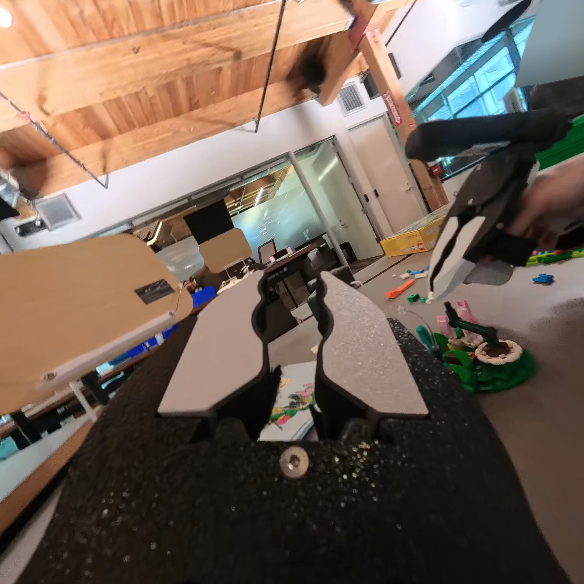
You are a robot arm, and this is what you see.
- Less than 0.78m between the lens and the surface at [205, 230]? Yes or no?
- No
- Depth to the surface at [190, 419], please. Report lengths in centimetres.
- Around 6.1cm
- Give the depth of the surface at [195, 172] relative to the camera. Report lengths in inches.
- Around 148.6in
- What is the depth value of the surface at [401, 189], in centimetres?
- Around 491.4cm
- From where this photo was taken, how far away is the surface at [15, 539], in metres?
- Around 0.319m
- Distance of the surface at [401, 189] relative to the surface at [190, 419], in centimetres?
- Around 572.7cm
